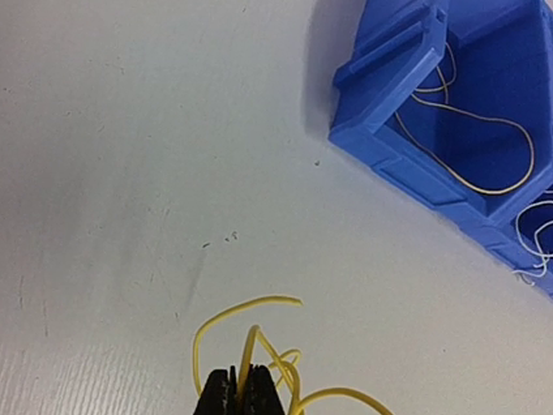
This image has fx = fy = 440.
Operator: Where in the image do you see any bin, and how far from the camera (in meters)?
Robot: [461, 50], 0.424 m
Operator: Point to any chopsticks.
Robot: I don't see the chopsticks anywhere in the frame.
